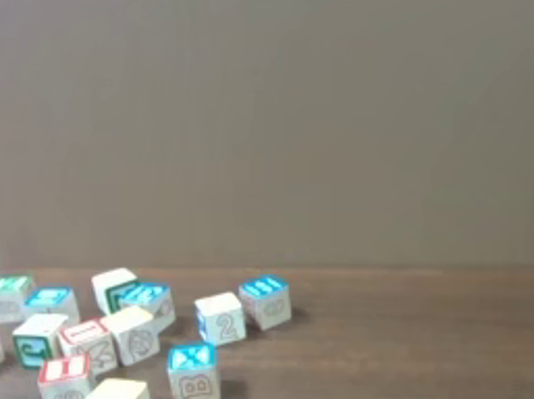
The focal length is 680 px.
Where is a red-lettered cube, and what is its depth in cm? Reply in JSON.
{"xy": [65, 375], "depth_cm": 43.6}
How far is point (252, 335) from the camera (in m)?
0.521
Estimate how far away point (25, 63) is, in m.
0.589
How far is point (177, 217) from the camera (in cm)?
63.8
